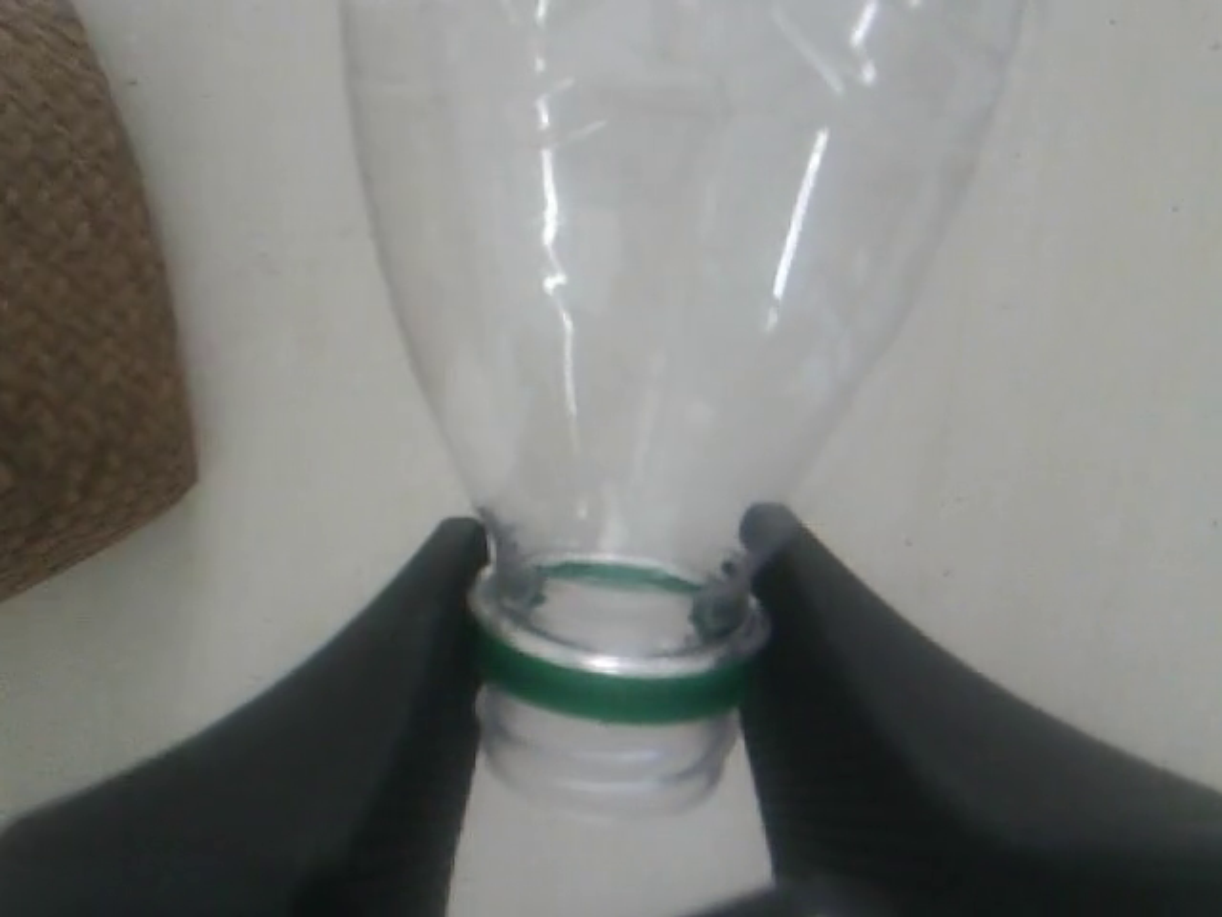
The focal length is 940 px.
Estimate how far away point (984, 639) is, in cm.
24.8
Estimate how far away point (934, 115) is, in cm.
24.2
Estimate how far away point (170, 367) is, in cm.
27.1
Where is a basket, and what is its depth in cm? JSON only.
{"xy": [77, 325], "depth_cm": 24.1}
